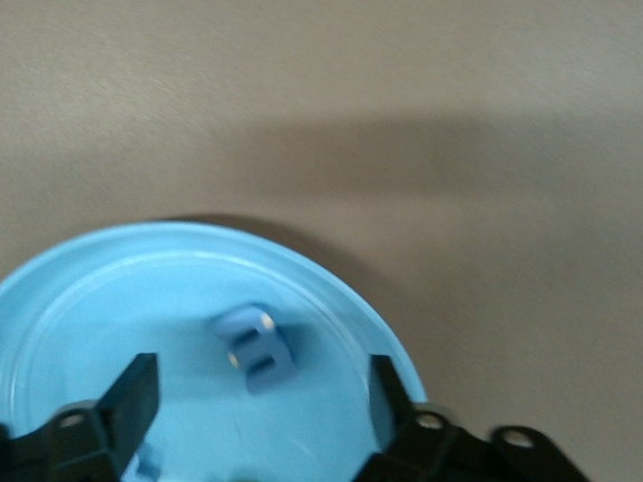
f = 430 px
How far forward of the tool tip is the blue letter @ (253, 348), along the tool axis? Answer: 0.6 inches more.
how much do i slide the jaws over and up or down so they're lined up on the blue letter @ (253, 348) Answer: Roughly 0.2 inches to the left and 0.3 inches up.
